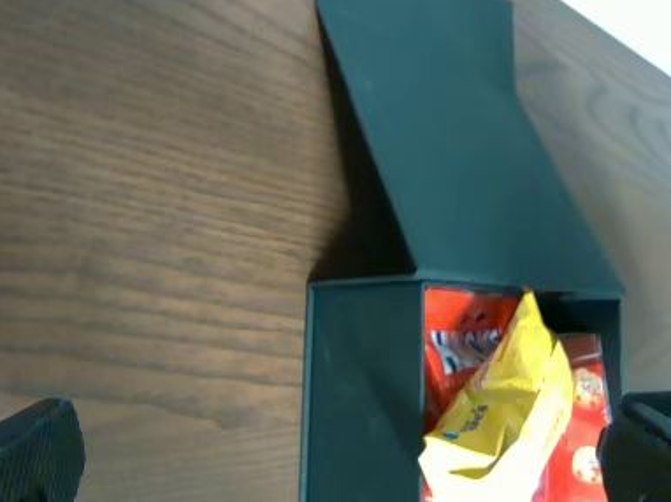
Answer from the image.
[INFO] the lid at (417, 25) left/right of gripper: right
